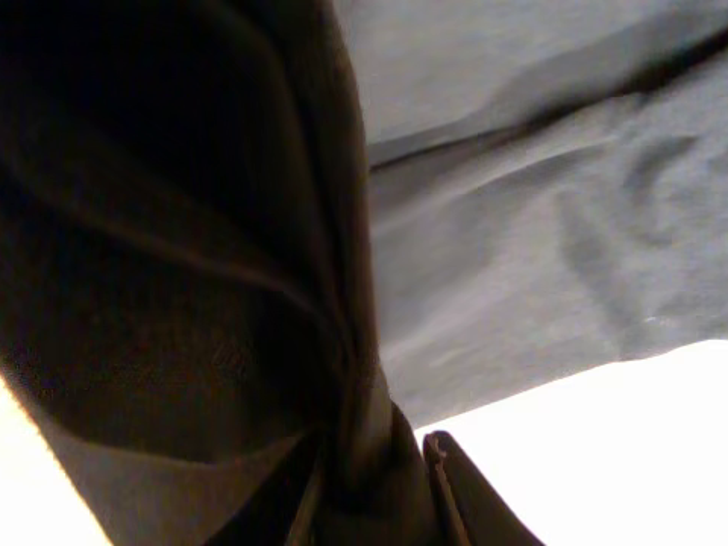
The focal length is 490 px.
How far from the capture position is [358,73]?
15.1 cm

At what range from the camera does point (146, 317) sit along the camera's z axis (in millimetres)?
172

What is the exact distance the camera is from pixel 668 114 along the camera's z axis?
15.7cm

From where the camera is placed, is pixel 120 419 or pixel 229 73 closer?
pixel 229 73

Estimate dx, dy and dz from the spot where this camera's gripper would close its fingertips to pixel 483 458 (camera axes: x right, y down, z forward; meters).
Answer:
(0.060, 0.063, 0.159)

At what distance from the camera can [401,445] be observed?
0.270 ft

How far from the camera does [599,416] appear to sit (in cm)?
25.1

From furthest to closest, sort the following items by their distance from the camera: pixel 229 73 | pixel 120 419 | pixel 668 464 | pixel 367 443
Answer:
pixel 668 464 → pixel 120 419 → pixel 229 73 → pixel 367 443

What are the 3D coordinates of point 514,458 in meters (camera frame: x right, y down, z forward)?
(0.081, 0.099, 0.259)

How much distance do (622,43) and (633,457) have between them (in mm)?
225

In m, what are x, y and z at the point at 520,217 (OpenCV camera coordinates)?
(0.057, -0.020, 0.176)

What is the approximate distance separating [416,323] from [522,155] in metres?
0.07

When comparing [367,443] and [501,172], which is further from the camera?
[501,172]

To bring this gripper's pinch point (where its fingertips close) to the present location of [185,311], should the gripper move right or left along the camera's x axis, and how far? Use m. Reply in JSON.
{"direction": "left", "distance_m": 0.063}

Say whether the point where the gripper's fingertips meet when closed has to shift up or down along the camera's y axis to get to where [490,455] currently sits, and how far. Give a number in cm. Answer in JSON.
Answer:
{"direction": "down", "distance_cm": 6.1}

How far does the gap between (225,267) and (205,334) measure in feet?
0.09

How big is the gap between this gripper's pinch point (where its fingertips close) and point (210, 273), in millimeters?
94

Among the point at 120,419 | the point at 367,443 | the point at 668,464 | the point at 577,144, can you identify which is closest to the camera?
the point at 367,443

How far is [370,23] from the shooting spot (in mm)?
145

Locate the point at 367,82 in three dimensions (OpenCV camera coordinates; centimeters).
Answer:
(0.1, -5.9, 15.3)

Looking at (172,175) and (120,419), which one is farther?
(120,419)

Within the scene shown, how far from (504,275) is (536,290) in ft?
0.06

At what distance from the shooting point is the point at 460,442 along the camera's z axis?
245mm

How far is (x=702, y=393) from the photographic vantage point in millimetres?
253

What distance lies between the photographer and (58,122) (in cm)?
14.8

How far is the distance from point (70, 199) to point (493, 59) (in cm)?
14.0

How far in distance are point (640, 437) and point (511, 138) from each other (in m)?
0.20
